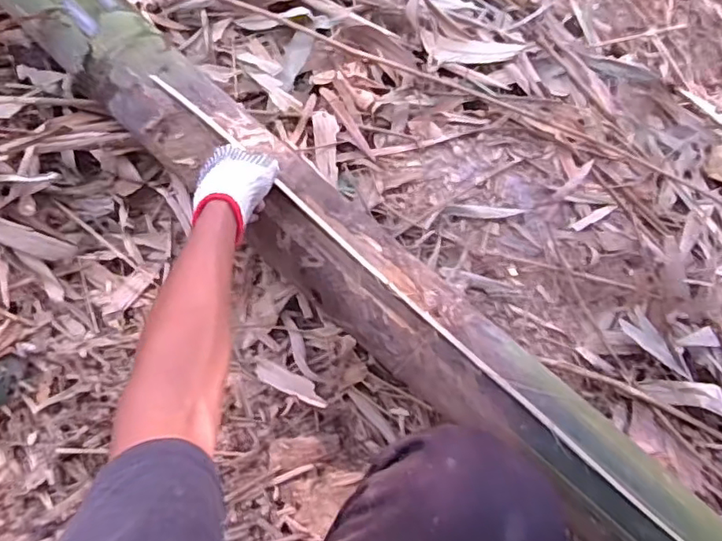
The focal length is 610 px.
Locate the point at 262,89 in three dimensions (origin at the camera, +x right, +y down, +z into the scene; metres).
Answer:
(-0.147, -0.270, 0.883)

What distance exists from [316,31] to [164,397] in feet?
2.257

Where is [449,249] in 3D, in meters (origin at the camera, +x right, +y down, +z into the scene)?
(0.120, -0.030, 0.836)

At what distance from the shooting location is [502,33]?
1.042 meters

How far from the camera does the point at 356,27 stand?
3.069 feet

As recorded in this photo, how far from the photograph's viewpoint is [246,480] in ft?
2.298

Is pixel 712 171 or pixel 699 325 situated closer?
pixel 699 325

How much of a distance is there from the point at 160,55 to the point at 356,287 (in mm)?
358

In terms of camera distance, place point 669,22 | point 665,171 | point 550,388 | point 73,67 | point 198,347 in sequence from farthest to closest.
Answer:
1. point 669,22
2. point 665,171
3. point 73,67
4. point 550,388
5. point 198,347

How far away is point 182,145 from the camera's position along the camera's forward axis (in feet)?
2.248

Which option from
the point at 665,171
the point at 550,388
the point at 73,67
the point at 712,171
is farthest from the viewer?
the point at 712,171

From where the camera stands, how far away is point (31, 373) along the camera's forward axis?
692 millimetres

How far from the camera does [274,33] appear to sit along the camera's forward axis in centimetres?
94.0

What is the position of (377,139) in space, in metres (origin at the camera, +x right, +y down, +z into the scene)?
(0.023, -0.200, 0.916)

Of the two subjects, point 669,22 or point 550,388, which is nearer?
point 550,388

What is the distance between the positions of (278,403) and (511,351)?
0.286m

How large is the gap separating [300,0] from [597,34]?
644 millimetres

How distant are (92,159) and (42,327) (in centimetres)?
22.4

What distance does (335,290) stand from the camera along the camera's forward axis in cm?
66.6

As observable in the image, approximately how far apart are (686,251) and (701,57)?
2.700ft

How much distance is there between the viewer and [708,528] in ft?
2.069

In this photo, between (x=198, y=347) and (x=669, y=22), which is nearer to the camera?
(x=198, y=347)

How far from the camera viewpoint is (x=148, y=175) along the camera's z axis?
0.798 m
